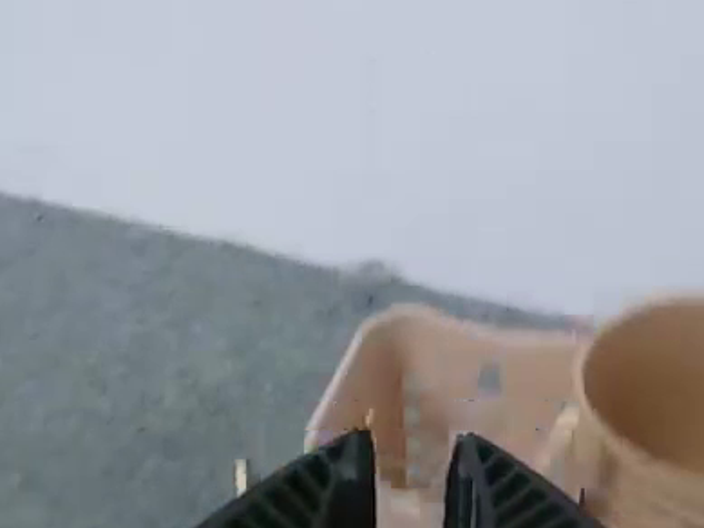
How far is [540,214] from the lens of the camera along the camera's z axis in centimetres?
48.0

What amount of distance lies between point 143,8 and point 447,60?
18.5cm

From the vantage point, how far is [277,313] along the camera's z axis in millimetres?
483

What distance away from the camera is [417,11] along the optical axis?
0.433 metres

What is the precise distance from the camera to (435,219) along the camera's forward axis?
51.0cm

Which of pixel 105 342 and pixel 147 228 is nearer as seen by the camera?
pixel 105 342

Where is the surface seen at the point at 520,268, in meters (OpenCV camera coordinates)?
(0.105, 0.003, 0.509)

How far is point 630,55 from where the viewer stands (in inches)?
15.77

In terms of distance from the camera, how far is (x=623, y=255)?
1.559 feet

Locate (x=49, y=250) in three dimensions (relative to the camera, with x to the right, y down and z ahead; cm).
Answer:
(-19.5, -0.9, 54.9)

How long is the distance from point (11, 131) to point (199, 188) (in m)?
0.145

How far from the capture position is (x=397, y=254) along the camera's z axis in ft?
1.764

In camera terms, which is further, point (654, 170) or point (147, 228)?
point (147, 228)

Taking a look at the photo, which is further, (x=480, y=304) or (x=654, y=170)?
(x=480, y=304)

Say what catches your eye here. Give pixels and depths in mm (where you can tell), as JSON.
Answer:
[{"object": "pale wall", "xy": [420, 31], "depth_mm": 439}, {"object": "basket", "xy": [420, 393]}]

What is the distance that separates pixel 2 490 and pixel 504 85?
32.2 cm

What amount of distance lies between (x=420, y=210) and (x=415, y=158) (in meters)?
0.037

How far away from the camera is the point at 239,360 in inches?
18.01
